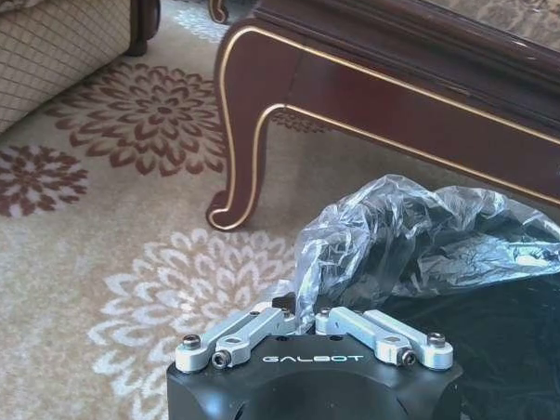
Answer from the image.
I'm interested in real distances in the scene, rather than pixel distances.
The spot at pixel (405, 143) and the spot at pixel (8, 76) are 73.3 cm apart.
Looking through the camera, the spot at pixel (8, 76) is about 69.2 cm away.
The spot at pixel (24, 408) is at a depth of 45.0 cm.
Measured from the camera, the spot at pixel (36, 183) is 71.3 cm away.
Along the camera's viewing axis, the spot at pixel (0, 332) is 50.5 cm out.
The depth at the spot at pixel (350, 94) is 54.1 cm.
